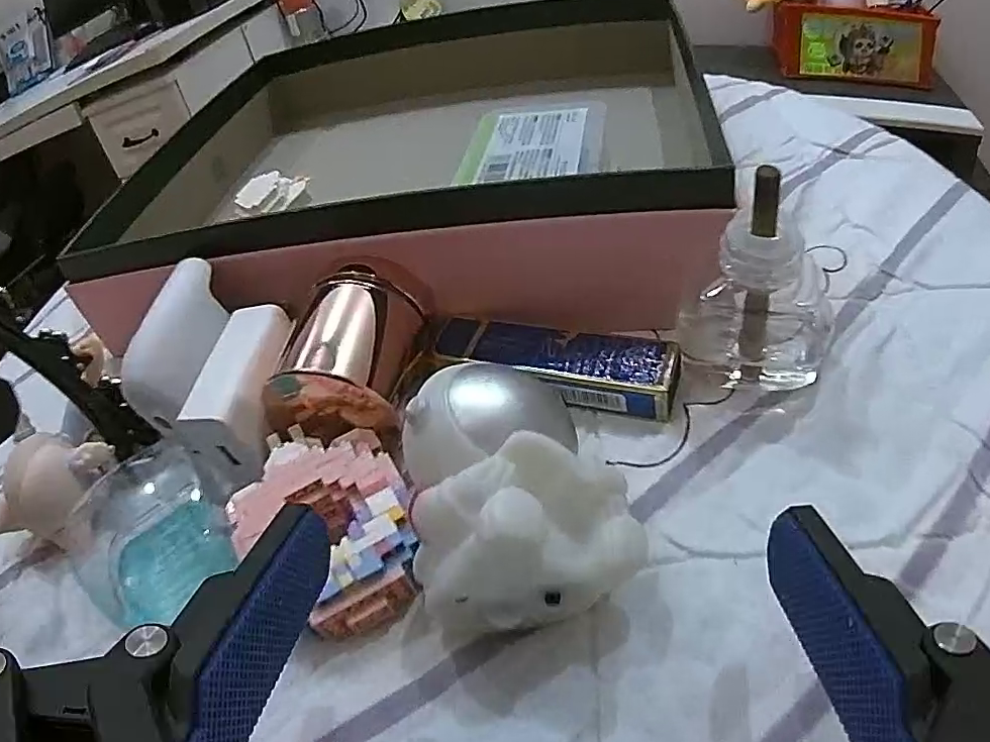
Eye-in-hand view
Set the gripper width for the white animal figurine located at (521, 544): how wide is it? 5.1 cm
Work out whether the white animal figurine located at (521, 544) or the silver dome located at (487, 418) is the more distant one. the silver dome
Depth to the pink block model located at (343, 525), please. 15.3 cm
